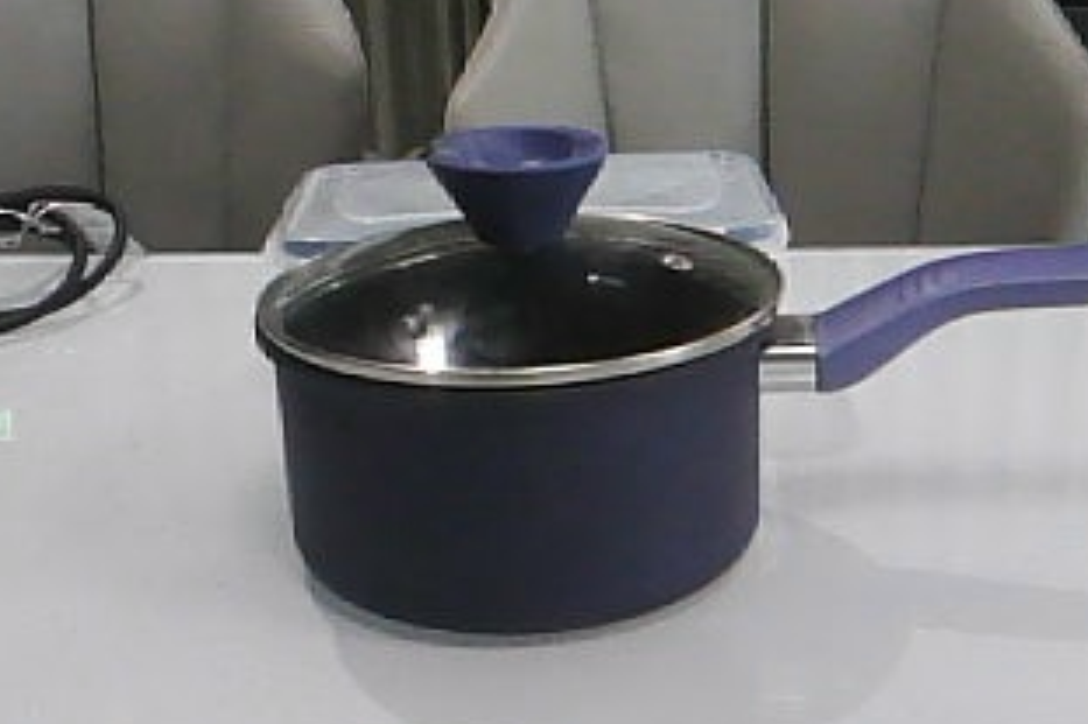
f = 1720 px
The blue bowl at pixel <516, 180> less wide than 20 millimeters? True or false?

false

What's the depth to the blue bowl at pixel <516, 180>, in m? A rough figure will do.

Close to 0.54 meters.

